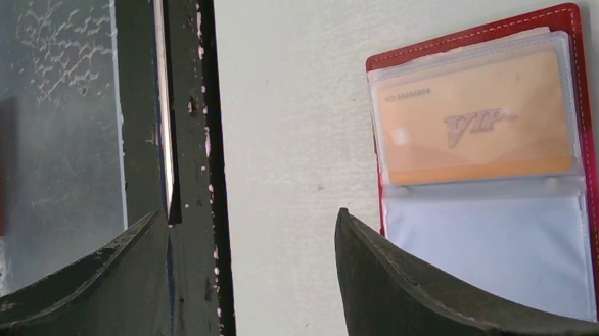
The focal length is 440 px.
1. If fog creeps into the image from the bottom edge, which of the gold card near 471,122 or the wallet is swallowed first?
the wallet
2. Suppose a robot drags the wallet a little to the right. Relative to the image, is that toward the centre or away from the centre?
away from the centre
3. In standard image coordinates, is the x value of the wallet greater than half the image width?
yes
